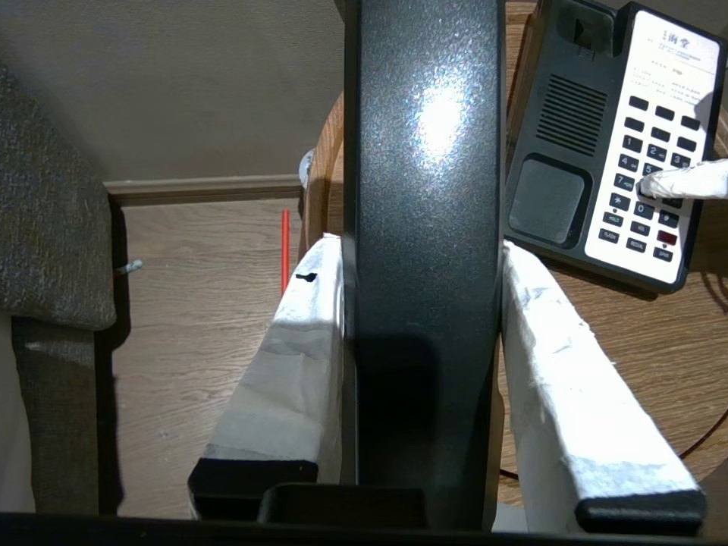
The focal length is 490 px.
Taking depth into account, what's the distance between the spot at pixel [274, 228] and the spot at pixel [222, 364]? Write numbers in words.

two hundred eighty-six millimetres

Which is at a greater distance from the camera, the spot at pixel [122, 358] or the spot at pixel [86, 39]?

the spot at pixel [122, 358]

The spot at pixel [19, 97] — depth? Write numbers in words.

five hundred thirty-one millimetres

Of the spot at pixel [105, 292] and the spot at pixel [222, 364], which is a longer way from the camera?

the spot at pixel [222, 364]

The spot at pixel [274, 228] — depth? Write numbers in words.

nine hundred ninety-six millimetres

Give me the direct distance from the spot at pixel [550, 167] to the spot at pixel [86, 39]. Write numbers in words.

four hundred ninety-five millimetres

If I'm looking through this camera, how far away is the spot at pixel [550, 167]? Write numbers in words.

three hundred forty-three millimetres

